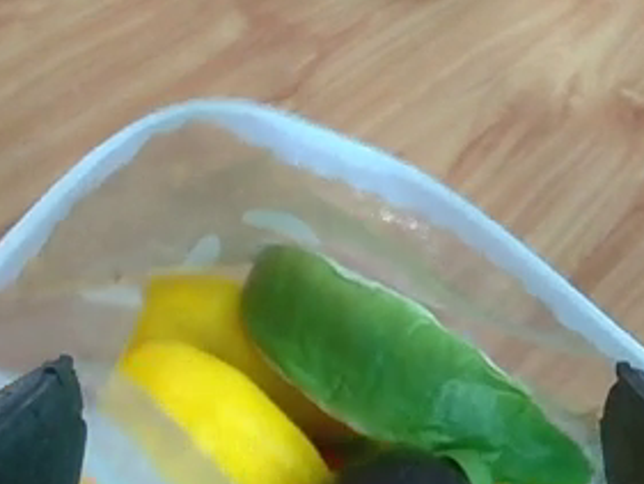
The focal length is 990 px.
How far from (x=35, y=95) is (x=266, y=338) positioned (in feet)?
0.69

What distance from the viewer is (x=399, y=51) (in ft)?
1.84

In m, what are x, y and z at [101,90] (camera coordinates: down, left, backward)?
(-0.074, 0.107, -0.490)

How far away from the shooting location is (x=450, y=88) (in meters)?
0.57

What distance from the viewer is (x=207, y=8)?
0.52 metres

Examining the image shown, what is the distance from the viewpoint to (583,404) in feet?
0.92

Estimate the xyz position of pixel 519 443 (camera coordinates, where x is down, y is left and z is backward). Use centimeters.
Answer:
(5.7, -5.6, -27.9)

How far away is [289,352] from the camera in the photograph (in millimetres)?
330

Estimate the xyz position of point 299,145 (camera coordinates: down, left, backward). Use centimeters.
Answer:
(-2.5, 0.6, -26.0)

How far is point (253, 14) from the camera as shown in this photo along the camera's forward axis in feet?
1.75

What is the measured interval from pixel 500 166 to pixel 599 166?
71mm

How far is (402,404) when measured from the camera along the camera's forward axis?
29.6 centimetres

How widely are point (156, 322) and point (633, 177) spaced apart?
14.52 inches

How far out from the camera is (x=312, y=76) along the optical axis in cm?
53.5

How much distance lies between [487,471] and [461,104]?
0.32m

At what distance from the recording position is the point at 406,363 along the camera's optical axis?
0.30m
